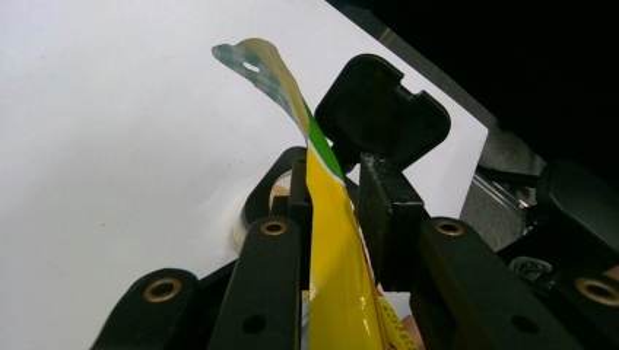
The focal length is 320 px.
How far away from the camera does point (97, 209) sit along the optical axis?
241 mm

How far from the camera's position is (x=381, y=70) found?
177 mm

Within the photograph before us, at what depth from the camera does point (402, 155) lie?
209 mm

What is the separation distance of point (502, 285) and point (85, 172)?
0.936 feet

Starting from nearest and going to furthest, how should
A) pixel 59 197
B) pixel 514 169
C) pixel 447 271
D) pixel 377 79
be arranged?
pixel 447 271, pixel 377 79, pixel 59 197, pixel 514 169

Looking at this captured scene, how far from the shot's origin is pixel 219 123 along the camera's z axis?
11.93 inches

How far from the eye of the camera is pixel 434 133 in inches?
7.37

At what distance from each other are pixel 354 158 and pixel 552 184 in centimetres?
25.1

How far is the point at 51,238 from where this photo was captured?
22.4 cm

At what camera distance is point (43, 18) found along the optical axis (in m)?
0.284

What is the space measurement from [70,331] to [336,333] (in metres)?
0.230

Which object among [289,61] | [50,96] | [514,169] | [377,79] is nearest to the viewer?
[377,79]

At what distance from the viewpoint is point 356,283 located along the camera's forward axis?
0.241 ft

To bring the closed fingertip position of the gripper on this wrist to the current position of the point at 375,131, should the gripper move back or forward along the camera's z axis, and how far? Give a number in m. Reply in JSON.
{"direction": "forward", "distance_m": 0.095}

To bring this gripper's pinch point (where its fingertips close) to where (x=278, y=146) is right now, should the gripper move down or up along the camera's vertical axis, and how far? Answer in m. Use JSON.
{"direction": "up", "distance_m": 0.034}

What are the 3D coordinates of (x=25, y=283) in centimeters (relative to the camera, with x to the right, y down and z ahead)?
(-19.0, 7.4, 21.1)

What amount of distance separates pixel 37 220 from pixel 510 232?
1.481 meters

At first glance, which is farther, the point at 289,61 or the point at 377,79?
the point at 289,61

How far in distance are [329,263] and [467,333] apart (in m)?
0.033

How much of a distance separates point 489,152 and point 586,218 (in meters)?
1.160

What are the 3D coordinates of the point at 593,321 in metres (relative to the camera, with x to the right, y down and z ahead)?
(0.049, 0.025, 0.054)

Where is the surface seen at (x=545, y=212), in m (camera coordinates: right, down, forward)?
(0.255, 0.041, 0.336)

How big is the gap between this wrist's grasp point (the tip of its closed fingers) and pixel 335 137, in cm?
11.8

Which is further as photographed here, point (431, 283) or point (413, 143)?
point (413, 143)

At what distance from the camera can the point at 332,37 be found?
0.400m

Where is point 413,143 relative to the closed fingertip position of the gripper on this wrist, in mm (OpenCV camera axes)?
(56, -26, 86)

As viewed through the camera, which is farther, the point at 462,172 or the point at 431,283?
the point at 462,172
